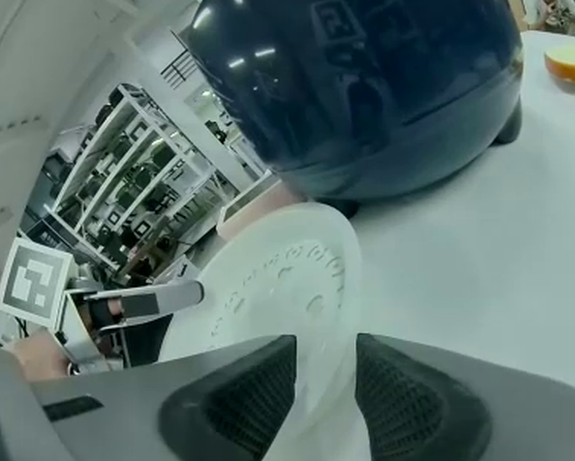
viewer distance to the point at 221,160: 9.4 ft
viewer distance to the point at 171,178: 8.5 ft
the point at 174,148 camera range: 7.6 ft
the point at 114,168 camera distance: 8.0 ft
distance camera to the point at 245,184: 10.0 ft
